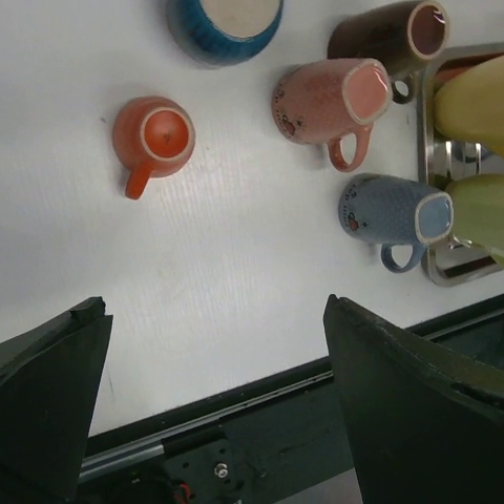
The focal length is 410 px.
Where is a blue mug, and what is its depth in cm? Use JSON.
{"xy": [221, 32], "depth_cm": 28.2}
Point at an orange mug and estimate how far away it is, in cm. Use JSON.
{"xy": [152, 131], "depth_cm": 28.8}
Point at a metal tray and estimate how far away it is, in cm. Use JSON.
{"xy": [452, 263], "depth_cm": 48.5}
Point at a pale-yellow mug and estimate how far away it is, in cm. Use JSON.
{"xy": [498, 105], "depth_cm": 34.9}
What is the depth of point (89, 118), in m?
0.321
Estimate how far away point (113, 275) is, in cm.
35.3
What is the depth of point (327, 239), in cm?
41.9
